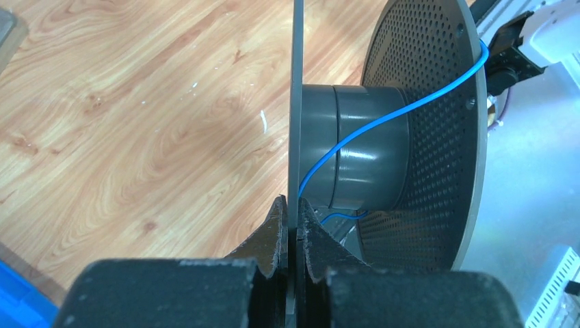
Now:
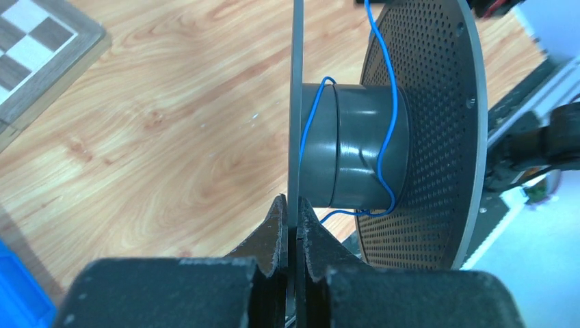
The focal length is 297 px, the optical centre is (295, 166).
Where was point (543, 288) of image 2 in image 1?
[492, 207]
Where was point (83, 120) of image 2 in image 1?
[19, 114]
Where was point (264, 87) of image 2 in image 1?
[199, 53]
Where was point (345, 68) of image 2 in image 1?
[281, 21]
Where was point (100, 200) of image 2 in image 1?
[56, 189]
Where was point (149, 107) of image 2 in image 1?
[85, 92]
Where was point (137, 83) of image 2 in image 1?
[66, 68]
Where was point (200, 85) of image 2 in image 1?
[132, 61]
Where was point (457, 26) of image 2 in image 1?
on the gripper
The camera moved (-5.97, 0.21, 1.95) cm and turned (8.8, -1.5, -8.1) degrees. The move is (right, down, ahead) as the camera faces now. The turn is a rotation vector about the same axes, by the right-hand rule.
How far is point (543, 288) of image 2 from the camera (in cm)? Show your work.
Match in image 1: (492, 207)
Lens distortion: small
Without the rotation = (492, 207) rotated by (-8.8, 1.5, 8.1) degrees = (500, 286)
Shift in x = 500 − 543 = -43 px
Pixels from centre = 500 − 295 = 205 px
Depth = (focal length × move right − pixels from centre × move ahead) / shift = (297 × (-5.97) − 205 × 1.95) / (-43) = (-1773.09 − 399.75) / (-43) = -2172.84 / (-43) = 50.5 cm
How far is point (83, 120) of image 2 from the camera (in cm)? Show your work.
Match in image 1: (19, 114)
Lens distortion: small
Without the rotation = (19, 114) rotated by (-8.8, 1.5, 8.1) degrees = (46, 125)
Shift in x = 46 − 83 = -37 px
Pixels from centre = 46 − 295 = -249 px
Depth = (focal length × move right − pixels from centre × move ahead) / shift = (297 × (-5.97) − (-249) × 1.95) / (-37) = (-1773.09 − (-485.55)) / (-37) = -1287.54 / (-37) = 34.8 cm
